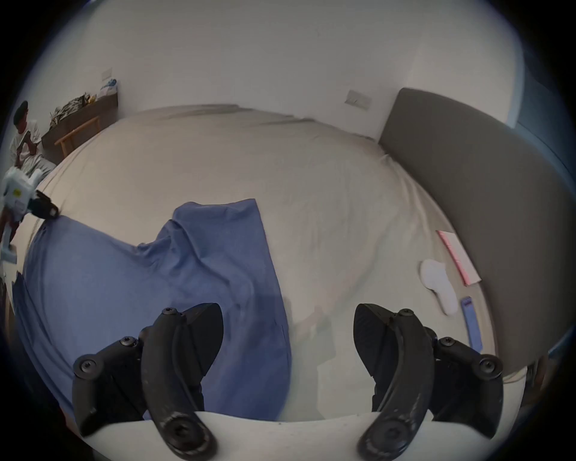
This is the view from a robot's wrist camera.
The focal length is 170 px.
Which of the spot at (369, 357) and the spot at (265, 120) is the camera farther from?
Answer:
That would be the spot at (265, 120).
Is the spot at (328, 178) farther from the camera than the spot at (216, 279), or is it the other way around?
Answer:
The spot at (328, 178) is the more distant one.
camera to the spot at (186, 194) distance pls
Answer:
The camera is 29.8 cm from the spot at (186, 194).
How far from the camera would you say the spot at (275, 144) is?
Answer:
54.5 cm, roughly.
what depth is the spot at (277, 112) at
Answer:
It's about 97.4 cm away.
